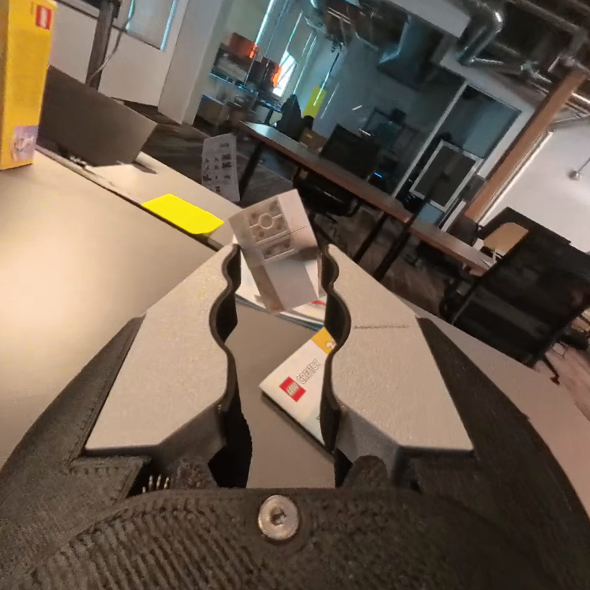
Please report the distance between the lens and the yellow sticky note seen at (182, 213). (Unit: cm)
About 40.0 cm.
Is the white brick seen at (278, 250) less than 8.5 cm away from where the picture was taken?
No.
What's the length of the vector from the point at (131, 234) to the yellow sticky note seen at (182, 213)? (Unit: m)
About 0.103 m.
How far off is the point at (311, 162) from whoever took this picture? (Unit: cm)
About 206.9 cm.
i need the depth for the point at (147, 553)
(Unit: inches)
About 1.9 in.
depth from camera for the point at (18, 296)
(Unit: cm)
About 19.6 cm.
